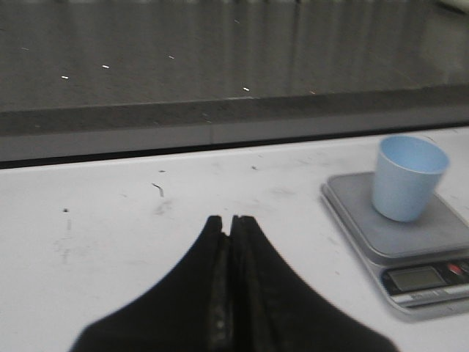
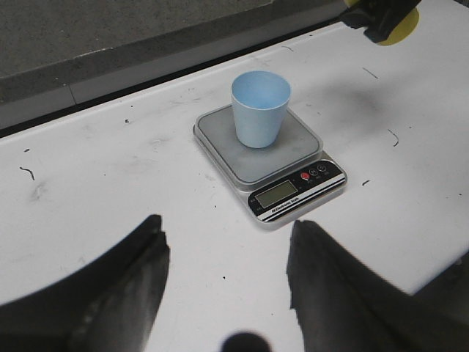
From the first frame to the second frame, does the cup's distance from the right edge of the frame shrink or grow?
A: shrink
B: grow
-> B
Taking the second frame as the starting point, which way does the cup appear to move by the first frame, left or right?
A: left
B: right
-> B
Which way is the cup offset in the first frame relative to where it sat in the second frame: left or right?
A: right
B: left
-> A
